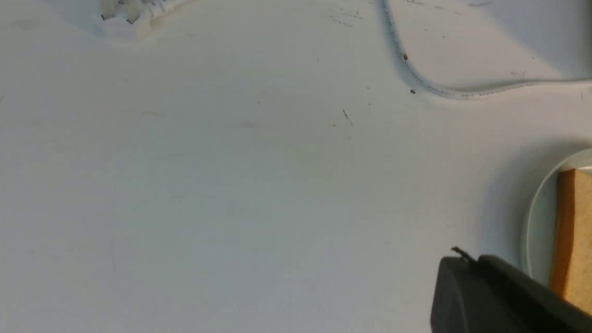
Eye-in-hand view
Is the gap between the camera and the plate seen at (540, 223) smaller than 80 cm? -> yep
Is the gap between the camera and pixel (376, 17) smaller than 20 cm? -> nope
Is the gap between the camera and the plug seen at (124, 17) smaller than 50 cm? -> yep
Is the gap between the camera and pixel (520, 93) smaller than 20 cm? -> nope
